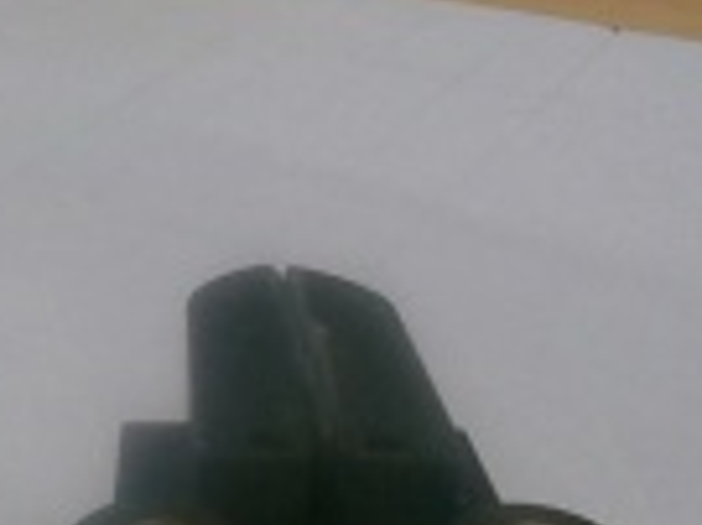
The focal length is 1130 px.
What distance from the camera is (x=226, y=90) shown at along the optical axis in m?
0.370

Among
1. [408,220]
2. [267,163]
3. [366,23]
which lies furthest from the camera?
[366,23]

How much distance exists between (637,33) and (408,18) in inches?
2.98

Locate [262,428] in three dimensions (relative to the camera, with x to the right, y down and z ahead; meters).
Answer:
(-0.007, 0.012, 0.084)

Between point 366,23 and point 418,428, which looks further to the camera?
point 366,23

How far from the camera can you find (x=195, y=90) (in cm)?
37.1

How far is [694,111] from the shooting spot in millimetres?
336

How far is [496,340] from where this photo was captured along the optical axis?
26.1 cm

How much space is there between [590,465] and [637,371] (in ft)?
0.099

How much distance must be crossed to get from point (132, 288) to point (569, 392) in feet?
0.361

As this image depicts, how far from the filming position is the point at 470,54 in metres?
0.377

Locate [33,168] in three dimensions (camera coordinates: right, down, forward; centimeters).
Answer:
(-9.8, -2.9, 33.9)

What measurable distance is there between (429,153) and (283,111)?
0.173 ft

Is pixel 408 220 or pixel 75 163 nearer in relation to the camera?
pixel 408 220

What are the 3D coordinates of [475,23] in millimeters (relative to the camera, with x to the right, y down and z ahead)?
(40, -80, 394)

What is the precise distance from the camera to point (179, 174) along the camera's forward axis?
1.079ft

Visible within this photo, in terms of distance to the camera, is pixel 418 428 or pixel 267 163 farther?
pixel 267 163

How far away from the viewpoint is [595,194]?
30.6 centimetres

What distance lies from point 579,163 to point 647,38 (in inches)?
2.99

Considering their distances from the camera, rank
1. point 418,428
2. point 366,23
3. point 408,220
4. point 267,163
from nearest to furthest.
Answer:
point 418,428 < point 408,220 < point 267,163 < point 366,23

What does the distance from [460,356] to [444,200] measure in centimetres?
6.4

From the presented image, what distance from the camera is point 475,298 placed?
274mm

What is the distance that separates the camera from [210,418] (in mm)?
84
